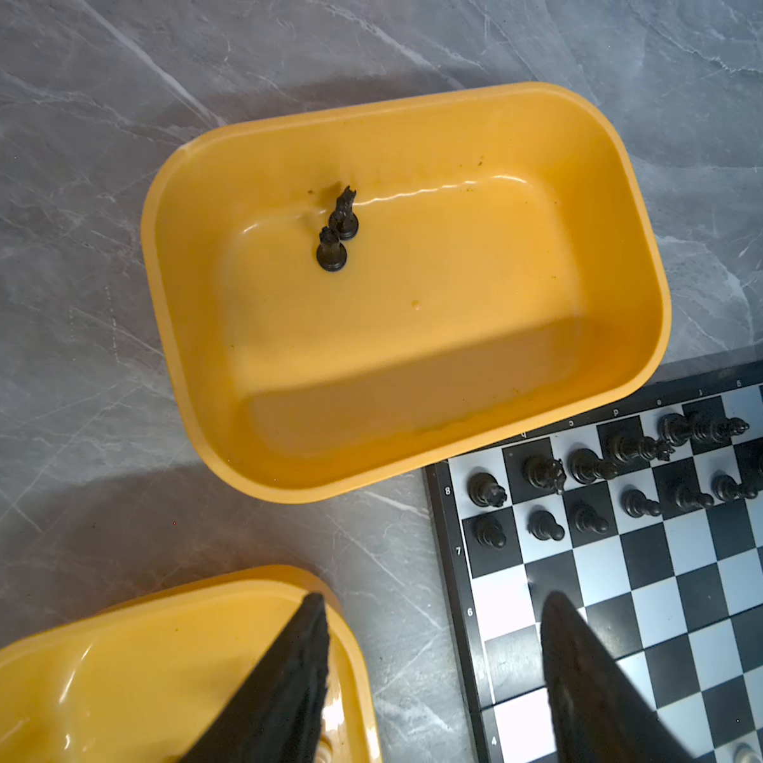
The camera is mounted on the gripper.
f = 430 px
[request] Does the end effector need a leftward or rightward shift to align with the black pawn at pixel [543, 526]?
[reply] right
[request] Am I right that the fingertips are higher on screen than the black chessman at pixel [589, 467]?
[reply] no
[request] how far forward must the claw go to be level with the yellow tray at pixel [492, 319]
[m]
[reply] 0.199
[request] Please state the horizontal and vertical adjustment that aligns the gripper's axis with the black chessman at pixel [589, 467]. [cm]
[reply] right: 9.0 and down: 7.0
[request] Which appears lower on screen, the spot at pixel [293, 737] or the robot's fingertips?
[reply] the spot at pixel [293, 737]
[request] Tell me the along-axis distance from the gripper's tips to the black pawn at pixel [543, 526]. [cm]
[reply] 11.9
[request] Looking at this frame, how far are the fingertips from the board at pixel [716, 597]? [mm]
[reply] 262
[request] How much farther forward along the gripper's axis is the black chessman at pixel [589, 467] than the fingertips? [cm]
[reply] 13.7
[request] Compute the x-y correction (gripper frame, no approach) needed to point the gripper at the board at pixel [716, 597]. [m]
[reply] right: 0.178 and down: 0.151
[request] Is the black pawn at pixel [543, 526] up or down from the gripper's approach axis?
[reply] down
